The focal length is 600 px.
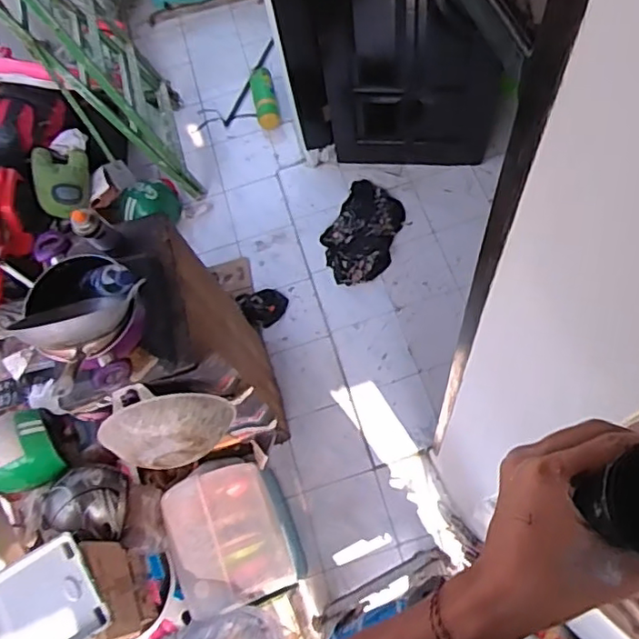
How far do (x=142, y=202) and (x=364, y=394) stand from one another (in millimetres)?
1323

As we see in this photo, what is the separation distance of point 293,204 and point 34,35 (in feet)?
4.073

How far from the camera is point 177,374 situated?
143.3 cm

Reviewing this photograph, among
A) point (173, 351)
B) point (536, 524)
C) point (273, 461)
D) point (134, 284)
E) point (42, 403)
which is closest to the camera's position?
point (536, 524)

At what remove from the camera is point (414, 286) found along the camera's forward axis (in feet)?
8.787

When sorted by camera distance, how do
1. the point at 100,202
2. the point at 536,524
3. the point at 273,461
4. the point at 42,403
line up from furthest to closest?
the point at 100,202 > the point at 273,461 > the point at 42,403 > the point at 536,524

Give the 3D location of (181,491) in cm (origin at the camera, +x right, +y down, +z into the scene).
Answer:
(-45.8, 57.3, 205.1)

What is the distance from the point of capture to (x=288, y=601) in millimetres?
2007

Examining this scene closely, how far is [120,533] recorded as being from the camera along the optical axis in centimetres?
190.8

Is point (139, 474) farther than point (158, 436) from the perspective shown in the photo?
Yes

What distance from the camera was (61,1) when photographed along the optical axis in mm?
2163

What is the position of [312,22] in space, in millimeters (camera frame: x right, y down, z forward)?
(-26, -1102, 2179)

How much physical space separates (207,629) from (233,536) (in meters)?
0.276

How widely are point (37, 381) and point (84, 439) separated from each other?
254mm

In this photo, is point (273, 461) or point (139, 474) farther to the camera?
point (273, 461)

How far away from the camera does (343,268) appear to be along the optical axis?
2.685 m

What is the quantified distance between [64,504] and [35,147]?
1.510 metres

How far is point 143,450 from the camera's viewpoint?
1.458 meters

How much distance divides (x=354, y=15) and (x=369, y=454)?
1671 mm

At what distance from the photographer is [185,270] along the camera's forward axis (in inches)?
65.52

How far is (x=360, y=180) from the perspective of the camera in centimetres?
289.9

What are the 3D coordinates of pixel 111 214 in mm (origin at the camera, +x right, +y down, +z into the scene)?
(-943, -478, 2772)

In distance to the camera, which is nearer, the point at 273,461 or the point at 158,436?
the point at 158,436
